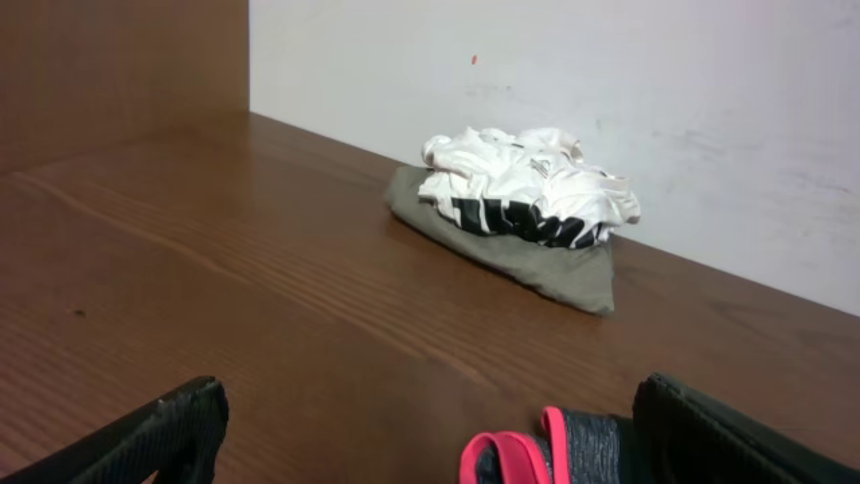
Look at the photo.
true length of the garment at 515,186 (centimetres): 22.6
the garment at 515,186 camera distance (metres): 0.435
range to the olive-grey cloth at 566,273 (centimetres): 42.7
